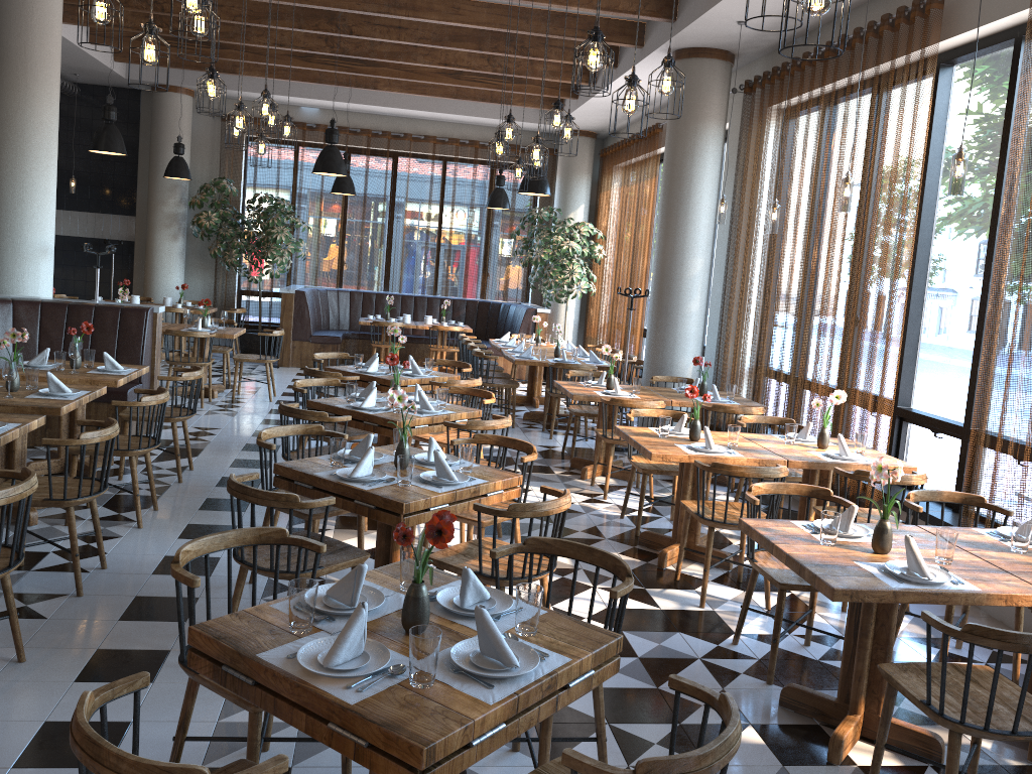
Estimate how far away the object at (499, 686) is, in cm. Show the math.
Edge pixels: (436, 676), (569, 659)
True size ~ 34.7 cm
Size in pixels = sqrt((569 - 436)**2 + (676 - 659)**2) = 134 px
Focal length ~ 890 px
Depth = focal length * true size / size in pixels = 890 * 34.7 / 134 = 230.5 cm
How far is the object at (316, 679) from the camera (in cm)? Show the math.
Edge pixels: (271, 649), (394, 684)
True size ~ 32.3 cm
Size in pixels = sqrt((394 - 271)**2 + (684 - 649)**2) = 128 px
Depth = focal length * true size / size in pixels = 890 * 32.3 / 128 = 224.6 cm
